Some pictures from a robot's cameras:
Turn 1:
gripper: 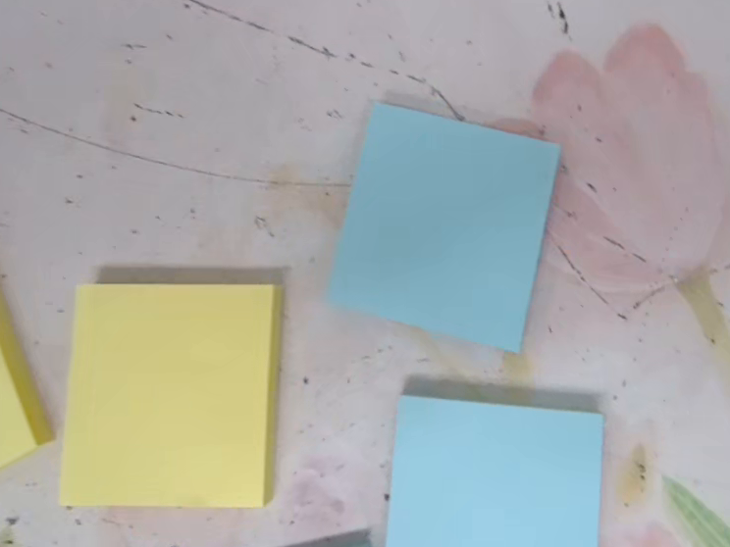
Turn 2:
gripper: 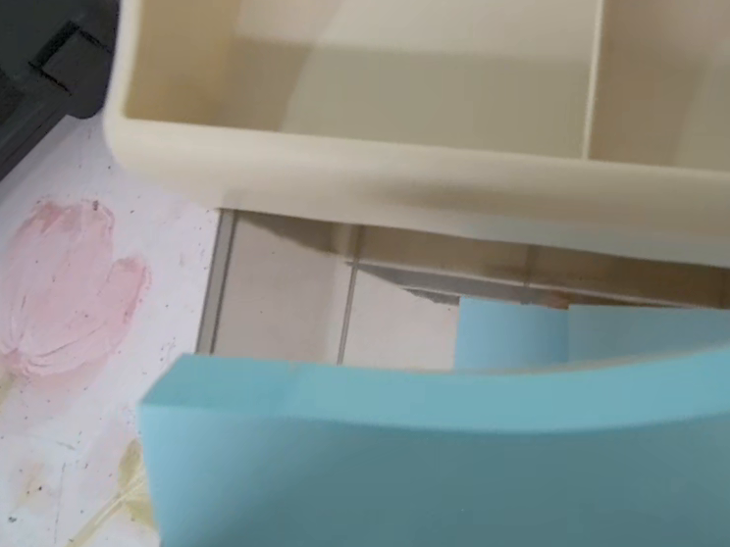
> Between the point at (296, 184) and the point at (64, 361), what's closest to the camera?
The point at (296, 184), it seems.
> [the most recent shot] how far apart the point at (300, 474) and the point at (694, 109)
It comes to 0.092 meters.
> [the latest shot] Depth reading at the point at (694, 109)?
About 0.115 meters.
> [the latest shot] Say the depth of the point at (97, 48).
That's 0.414 meters.
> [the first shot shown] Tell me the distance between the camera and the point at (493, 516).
I'd estimate 0.246 meters.
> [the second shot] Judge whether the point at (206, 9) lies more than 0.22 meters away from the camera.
No
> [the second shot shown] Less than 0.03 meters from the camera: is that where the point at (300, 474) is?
No
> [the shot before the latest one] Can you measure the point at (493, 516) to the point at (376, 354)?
That's roughly 0.071 meters.
